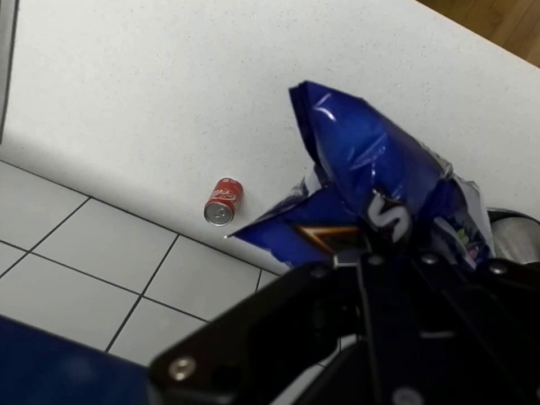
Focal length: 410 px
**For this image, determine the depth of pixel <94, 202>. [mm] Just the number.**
915

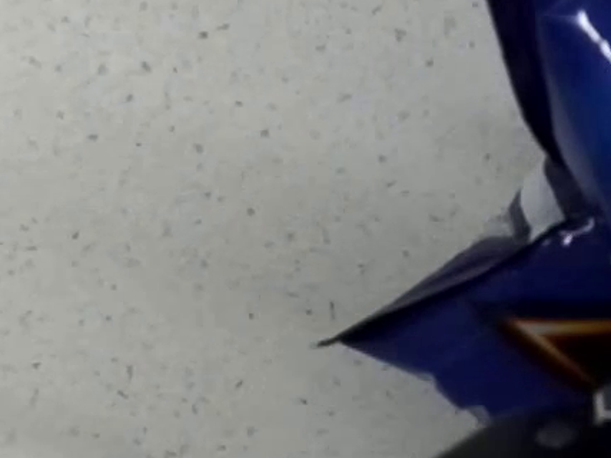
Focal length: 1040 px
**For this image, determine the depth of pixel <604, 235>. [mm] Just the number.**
150

